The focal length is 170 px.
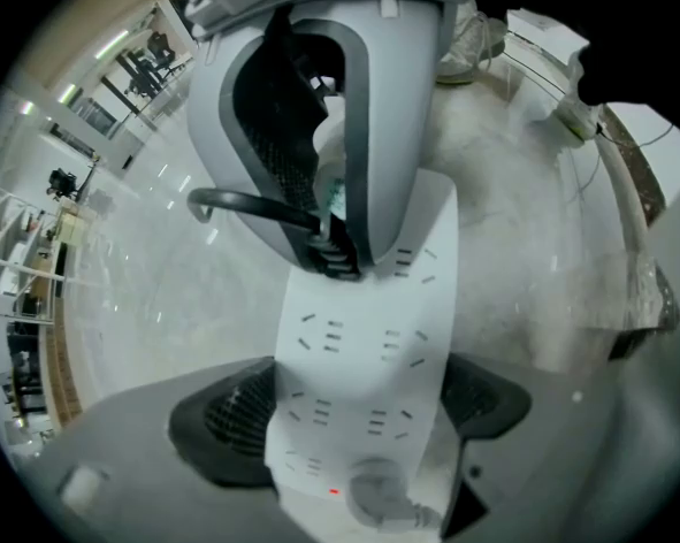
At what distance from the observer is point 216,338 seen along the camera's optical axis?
0.119 metres

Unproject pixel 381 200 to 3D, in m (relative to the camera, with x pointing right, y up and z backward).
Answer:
(0.015, 0.026, -0.060)

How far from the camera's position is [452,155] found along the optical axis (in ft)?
0.375

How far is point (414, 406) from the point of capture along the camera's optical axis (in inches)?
2.48

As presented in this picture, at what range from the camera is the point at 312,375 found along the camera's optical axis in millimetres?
74

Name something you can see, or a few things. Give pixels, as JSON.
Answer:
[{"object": "flat white slotted power strip", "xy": [368, 324]}]

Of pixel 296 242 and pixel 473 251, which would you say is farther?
pixel 473 251

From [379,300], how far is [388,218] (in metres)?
0.041

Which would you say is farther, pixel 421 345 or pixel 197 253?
pixel 197 253

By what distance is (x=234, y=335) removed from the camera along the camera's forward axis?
0.387ft

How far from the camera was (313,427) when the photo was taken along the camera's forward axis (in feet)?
0.216

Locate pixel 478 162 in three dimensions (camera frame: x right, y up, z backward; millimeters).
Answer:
(118, 95, -108)

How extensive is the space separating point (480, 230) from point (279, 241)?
12.9cm

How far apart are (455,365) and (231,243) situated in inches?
7.06

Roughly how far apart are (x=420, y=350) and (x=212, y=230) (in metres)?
0.197

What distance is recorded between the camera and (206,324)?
124 mm

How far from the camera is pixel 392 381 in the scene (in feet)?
0.226

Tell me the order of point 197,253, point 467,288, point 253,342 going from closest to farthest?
point 467,288, point 253,342, point 197,253
